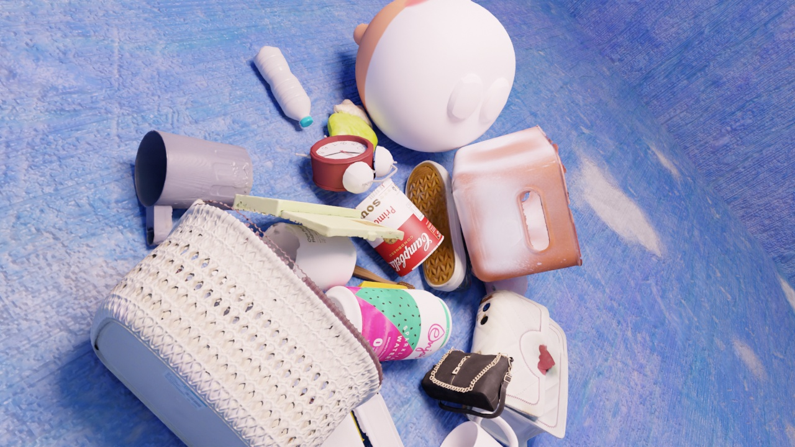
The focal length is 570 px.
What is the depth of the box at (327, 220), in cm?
68.5
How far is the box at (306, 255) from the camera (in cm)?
65.6
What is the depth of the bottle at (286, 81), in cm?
86.3
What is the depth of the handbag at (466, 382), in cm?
72.6
